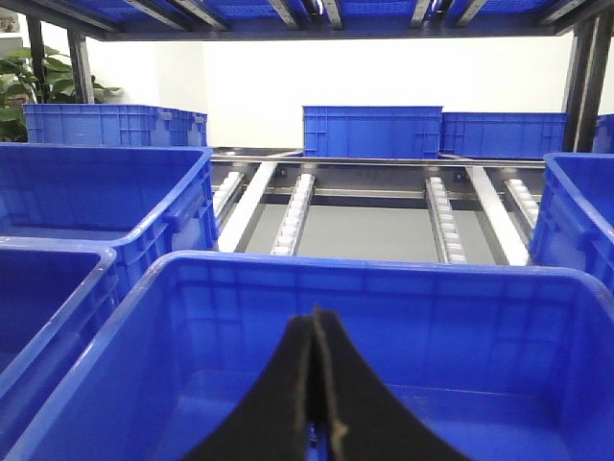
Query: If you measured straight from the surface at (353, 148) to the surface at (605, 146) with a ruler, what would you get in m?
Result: 1.006 metres.
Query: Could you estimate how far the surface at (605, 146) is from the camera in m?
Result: 1.771 metres.
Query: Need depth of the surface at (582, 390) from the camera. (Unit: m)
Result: 0.436 metres.
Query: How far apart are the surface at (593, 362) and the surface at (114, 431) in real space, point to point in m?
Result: 0.414 metres.
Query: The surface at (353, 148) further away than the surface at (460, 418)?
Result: Yes.
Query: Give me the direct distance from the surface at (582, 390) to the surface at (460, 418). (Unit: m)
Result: 0.122 metres.
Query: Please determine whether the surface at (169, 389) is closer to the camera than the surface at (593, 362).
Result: No.
